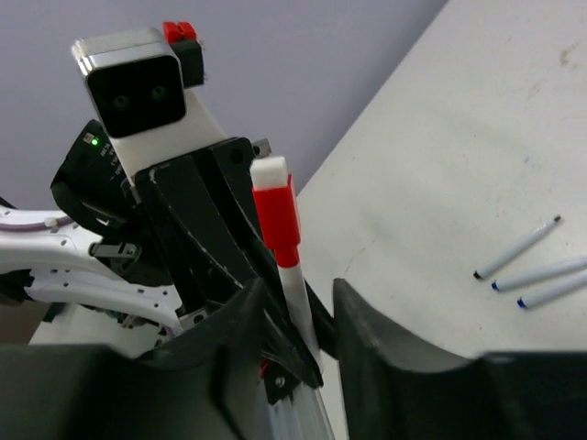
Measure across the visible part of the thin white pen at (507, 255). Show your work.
Physical size ≈ 8.8 cm
Edge pixels: (475, 278), (560, 218)
Size in pixels = √((560 − 475)² + (278 − 218)²) = 104 px
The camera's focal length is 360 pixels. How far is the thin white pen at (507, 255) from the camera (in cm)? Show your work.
Distance from the camera = focal length × physical size / size in pixels = 360 × 8.8 / 104 = 30.5 cm
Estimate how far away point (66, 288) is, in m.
0.42
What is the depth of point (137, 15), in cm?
53.6
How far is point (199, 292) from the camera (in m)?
0.20
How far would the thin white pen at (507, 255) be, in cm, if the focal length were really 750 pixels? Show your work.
Distance from the camera = focal length × physical size / size in pixels = 750 × 8.8 / 104 = 63.5 cm
